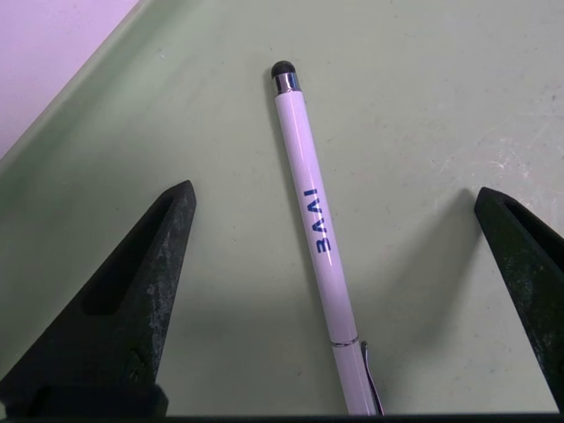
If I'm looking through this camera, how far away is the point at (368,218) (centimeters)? It's 12.8cm away.
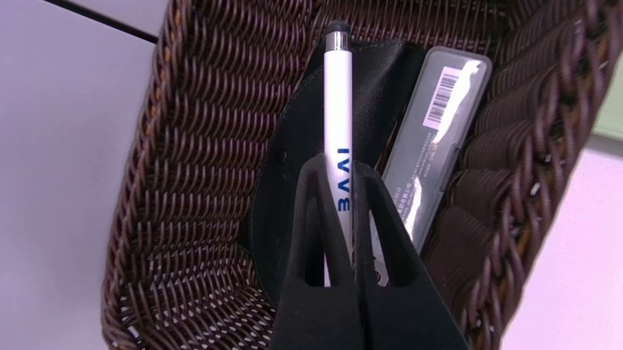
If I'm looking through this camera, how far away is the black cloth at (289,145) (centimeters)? It's 22.8cm away.
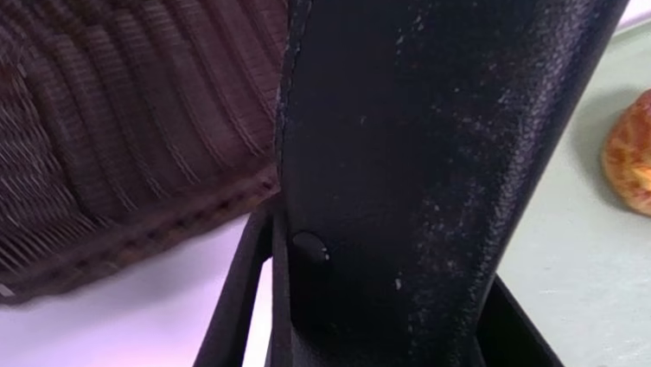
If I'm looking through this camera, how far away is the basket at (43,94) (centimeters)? It's 34.4cm away.
